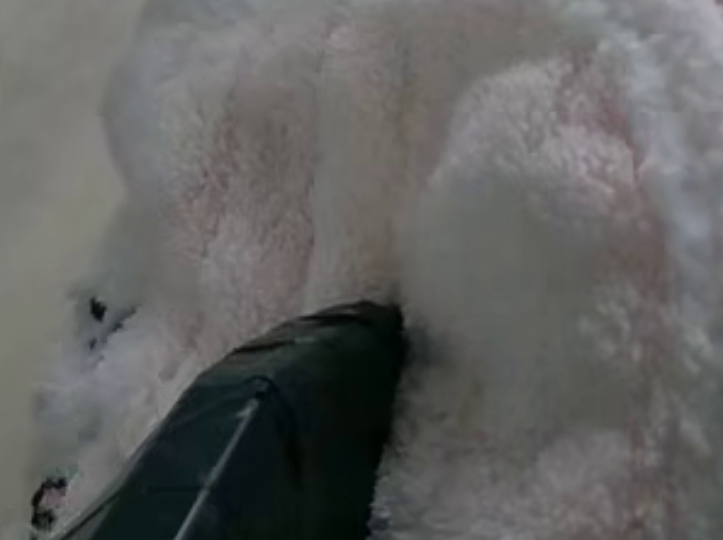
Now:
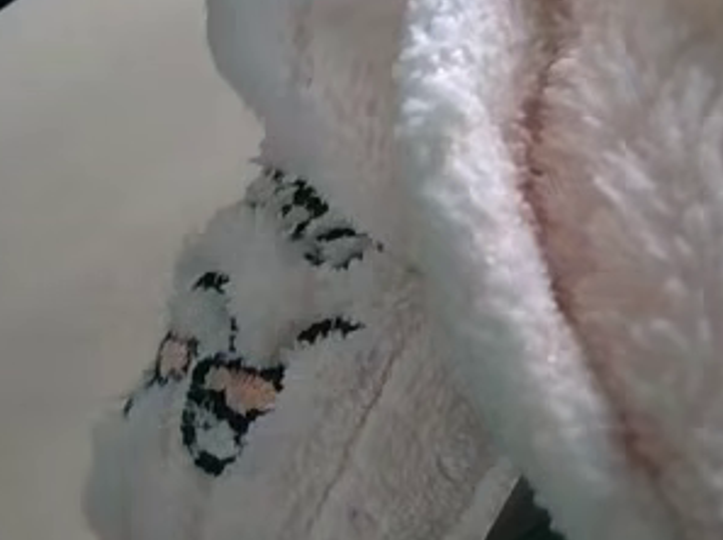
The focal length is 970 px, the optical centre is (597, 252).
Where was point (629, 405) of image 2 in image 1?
moved
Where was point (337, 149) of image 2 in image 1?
moved
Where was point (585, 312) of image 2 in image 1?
moved
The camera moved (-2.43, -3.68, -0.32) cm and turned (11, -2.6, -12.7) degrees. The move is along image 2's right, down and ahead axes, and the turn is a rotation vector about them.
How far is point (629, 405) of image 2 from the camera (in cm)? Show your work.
Same point in image 1: it moved, so can't triangulate
Estimated depth ~ 5.8 cm
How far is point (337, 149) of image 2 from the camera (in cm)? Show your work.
Same point in image 1: it moved, so can't triangulate
Estimated depth ~ 9.6 cm
